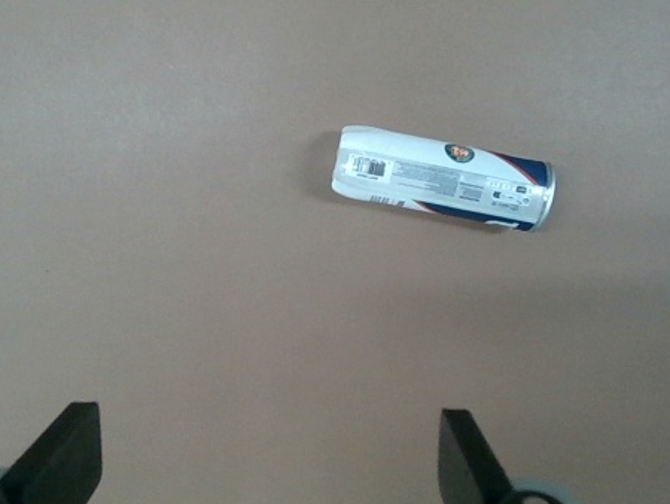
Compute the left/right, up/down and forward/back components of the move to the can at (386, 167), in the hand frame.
right 3.4 inches / up 3.2 inches / forward 16.0 inches
